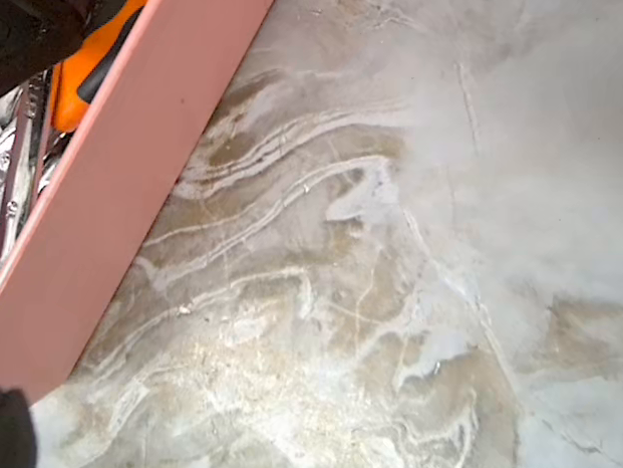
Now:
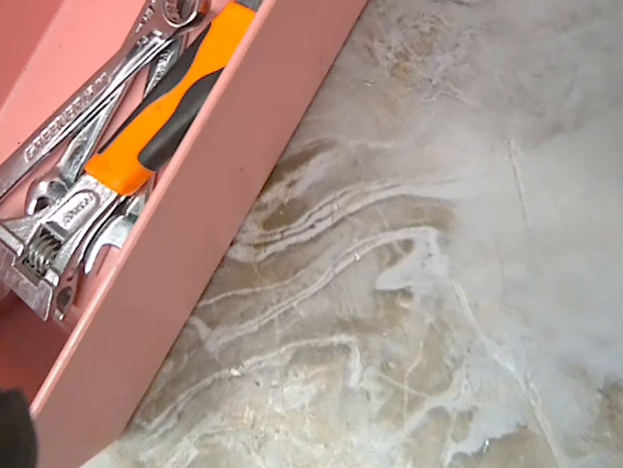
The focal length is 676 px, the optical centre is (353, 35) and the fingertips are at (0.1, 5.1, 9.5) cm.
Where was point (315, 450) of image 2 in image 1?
[267, 382]
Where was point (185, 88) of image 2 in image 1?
[123, 20]
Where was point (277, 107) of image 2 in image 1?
[218, 39]
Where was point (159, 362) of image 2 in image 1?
[104, 304]
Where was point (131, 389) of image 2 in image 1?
[77, 332]
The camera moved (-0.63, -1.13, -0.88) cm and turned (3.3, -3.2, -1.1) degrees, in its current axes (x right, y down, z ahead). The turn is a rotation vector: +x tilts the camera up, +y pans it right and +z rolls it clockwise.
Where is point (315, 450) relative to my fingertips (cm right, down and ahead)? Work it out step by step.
In image 1: (267, 382)
Lens distortion: small, but non-square pixels can throw off triangulation
Depth ≈ 25.2 cm
Right of the camera ≈ -1.4 cm
Down from the camera ≈ 14.4 cm
From the fingertips = (right, down, depth) - fingertips = (-1.4, 14.4, 25.2) - (0.1, 5.1, 9.5) = (-1.5, 9.3, 15.7) cm
Between the fingers? no
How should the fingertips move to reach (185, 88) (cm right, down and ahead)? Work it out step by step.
In image 1: (123, 20)
Lens distortion: small, but non-square pixels can throw off triangulation
Depth ≈ 27.4 cm
Right of the camera = (x - centre x) · depth / focal length = (185 - 353) · 27.4 / 676 = -6.8 cm
Down from the camera = (y - centre y) · depth / focal length = (88 - 35) · 27.4 / 676 = 2.1 cm
From the fingertips = (right, down, depth) - fingertips = (-6.8, 2.1, 27.4) - (0.1, 5.1, 9.5) = (-6.9, -3.0, 17.9) cm
Between the fingers? no
